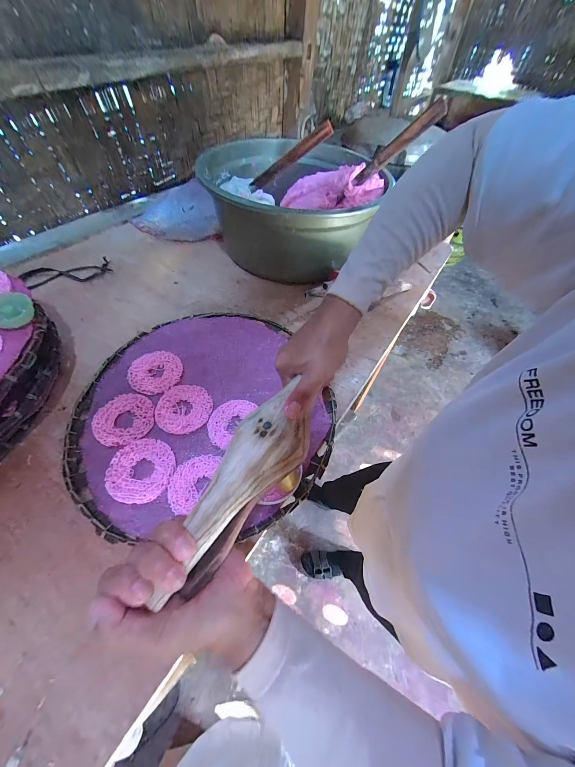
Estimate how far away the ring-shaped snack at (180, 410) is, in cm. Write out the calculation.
Edge pixels: (154, 410), (212, 410)
True span ≈ 8.6 cm
Span in the image = 212 - 154 = 58 px
Focal length ≈ 270 px
Depth = focal length · true span / span in the image = 270 · 8.6 / 58 = 40.0 cm
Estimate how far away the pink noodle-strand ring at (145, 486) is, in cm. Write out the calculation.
Edge pixels: (106, 471), (174, 471)
True span ≈ 8.7 cm
Span in the image = 174 - 106 = 68 px
Depth = focal length · true span / span in the image = 270 · 8.7 / 68 = 34.5 cm
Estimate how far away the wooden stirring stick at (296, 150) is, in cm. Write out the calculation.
Edge pixels: (254, 189), (332, 124)
True span ≈ 19.9 cm
Span in the image = √((332 - 254)² + (189 - 124)²) = 102 px
Depth = focal length · true span / span in the image = 270 · 19.9 / 102 = 52.7 cm
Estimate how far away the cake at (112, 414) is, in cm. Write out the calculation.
Edge pixels: (91, 421), (154, 421)
True span ≈ 9.0 cm
Span in the image = 154 - 91 = 63 px
Depth = focal length · true span / span in the image = 270 · 9.0 / 63 = 38.6 cm
